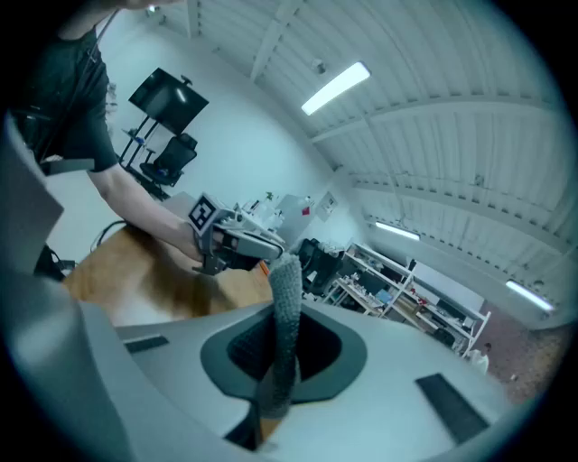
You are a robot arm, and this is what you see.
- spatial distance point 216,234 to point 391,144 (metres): 2.65
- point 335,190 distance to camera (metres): 3.30
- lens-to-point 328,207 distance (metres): 3.35
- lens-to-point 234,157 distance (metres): 2.30
